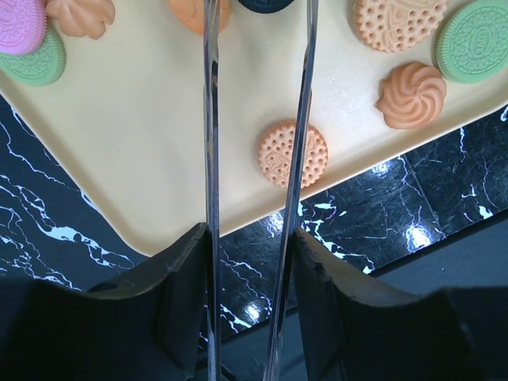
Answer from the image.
Estimate the width of the orange swirl cookie located at x=411, y=102: is it below 9 centimeters?
Answer: yes
With respect to the round dotted cookie located at x=390, y=25, does the orange swirl cookie located at x=411, y=102 appear down or up in the frame?
Answer: down
When the tray located at x=119, y=121 is moved to the round dotted cookie located at x=390, y=25, is the motion up or down in the image?
Answer: up
which way does the tray located at x=119, y=121 need to move to get to the round dotted cookie located at x=390, y=25? left or right?
Answer: right
